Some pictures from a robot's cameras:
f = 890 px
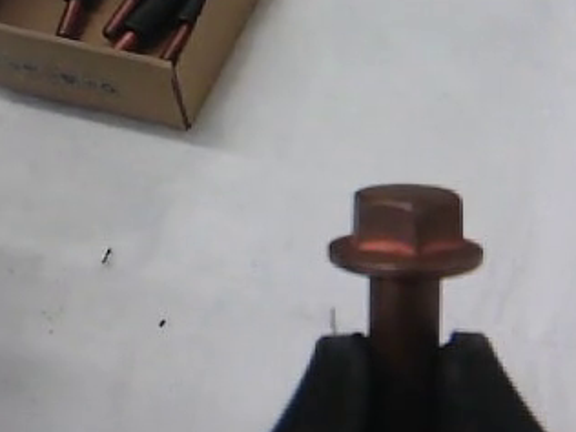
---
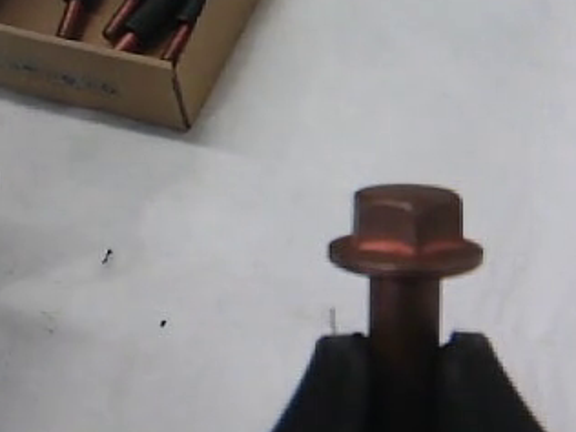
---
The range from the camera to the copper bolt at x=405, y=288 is 0.11 m.
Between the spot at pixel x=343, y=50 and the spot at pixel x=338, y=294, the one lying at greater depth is the spot at pixel x=343, y=50.
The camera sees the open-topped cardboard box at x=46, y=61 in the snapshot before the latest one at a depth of 0.46 m.
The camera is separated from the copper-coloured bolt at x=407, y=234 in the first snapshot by 0.10 m.
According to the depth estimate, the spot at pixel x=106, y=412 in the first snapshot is 0.40 m from the camera.
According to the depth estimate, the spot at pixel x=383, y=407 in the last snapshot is 0.09 m from the camera.
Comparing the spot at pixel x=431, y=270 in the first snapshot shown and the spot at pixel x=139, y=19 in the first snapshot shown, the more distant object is the spot at pixel x=139, y=19 in the first snapshot shown.
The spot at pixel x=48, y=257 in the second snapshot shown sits 0.45 m from the camera.
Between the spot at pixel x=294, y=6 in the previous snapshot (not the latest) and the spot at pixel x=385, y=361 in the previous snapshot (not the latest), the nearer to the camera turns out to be the spot at pixel x=385, y=361 in the previous snapshot (not the latest).
